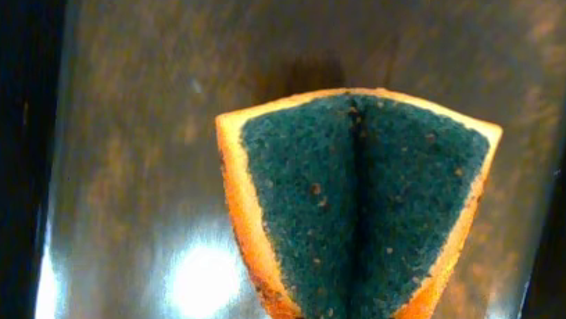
What's the spatial distance between the surface at (527, 49) and the surface at (451, 10)?
a) 3 cm
b) 12 cm
c) 23 cm
d) 6 cm
Answer: a
what is distance of the surface at (136, 304) to the camera
a) 17 cm
b) 8 cm
Answer: a
Is it the surface at (214, 254) or the surface at (454, 246) that's closer to the camera?
a) the surface at (214, 254)
b) the surface at (454, 246)
Answer: b
the surface at (451, 10) further from lens than the surface at (310, 312)
a) Yes
b) No
Answer: a
Looking at this photo, what's the depth of the surface at (350, 143)?
a) 4 cm
b) 6 cm
c) 9 cm
Answer: c
The surface at (527, 49) — depth?
a) 9 cm
b) 15 cm
Answer: b
